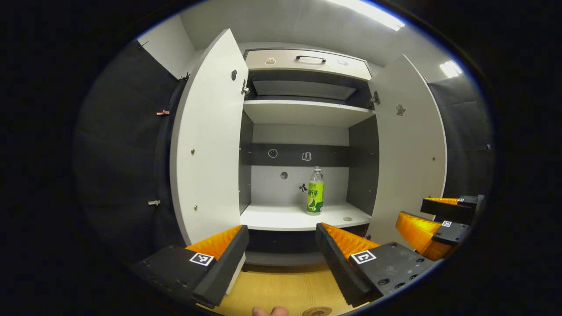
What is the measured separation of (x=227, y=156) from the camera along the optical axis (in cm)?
31.5

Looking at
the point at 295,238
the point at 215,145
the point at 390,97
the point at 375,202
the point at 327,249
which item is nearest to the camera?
the point at 327,249

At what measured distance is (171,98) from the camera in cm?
73.9

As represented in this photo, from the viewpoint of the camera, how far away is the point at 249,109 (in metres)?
0.473

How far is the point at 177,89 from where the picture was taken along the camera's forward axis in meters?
0.761

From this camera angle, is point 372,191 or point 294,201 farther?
point 294,201

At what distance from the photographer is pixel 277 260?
16.41 inches

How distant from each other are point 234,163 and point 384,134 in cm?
47.8

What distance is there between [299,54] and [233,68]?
304mm

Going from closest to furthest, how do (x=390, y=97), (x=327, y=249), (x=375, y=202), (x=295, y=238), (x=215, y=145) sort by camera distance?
(x=327, y=249), (x=215, y=145), (x=390, y=97), (x=375, y=202), (x=295, y=238)

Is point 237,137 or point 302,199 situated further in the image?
point 302,199

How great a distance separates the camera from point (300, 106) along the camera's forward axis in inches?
17.54

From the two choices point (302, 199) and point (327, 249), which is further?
point (302, 199)

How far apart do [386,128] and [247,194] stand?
2.006 ft

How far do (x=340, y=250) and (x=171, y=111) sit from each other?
1.184 metres

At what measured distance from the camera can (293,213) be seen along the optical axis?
0.523 meters

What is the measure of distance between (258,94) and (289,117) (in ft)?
0.770

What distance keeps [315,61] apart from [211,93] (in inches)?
16.56

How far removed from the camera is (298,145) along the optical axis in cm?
66.4

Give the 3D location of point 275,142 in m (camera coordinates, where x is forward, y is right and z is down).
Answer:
(0.665, -0.020, -0.092)

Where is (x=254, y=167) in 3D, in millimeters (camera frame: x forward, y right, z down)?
(662, -123, 41)

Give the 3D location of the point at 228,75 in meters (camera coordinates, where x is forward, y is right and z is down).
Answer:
(0.262, -0.122, -0.228)

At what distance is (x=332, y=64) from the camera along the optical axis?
391mm
